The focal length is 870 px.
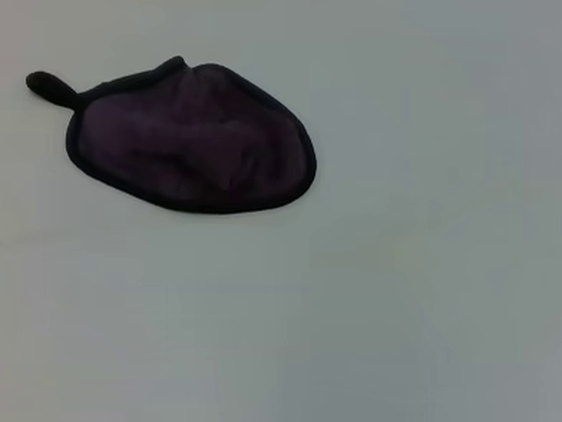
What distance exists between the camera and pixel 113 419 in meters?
0.483

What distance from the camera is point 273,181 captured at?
1.873 feet

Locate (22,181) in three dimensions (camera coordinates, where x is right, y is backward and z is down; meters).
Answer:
(-0.167, -0.572, -0.019)

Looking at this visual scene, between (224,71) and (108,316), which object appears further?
(224,71)

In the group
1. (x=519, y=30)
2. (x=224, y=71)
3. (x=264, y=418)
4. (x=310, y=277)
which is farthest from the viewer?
(x=519, y=30)

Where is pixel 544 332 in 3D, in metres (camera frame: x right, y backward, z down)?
(0.160, -0.526, 0.074)

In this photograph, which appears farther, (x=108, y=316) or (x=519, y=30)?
(x=519, y=30)

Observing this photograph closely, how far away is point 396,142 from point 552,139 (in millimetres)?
111

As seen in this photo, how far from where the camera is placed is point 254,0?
678mm

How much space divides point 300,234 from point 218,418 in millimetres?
133

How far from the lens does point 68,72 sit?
627mm

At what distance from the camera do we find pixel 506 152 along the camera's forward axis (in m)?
0.605

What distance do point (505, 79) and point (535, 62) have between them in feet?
0.101

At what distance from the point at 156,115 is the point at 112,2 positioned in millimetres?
130

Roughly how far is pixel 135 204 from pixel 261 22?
0.187 meters

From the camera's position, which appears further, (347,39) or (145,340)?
(347,39)

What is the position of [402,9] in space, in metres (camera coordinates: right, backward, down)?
(0.093, -0.681, -0.155)

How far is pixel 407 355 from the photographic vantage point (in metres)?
0.513

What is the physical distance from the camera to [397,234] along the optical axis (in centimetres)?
56.2

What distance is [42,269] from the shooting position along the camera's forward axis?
1.758 ft

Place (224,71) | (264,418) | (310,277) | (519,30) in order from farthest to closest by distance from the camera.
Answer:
1. (519,30)
2. (224,71)
3. (310,277)
4. (264,418)

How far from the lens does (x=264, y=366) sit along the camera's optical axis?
0.505 m

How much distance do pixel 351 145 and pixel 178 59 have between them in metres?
0.137
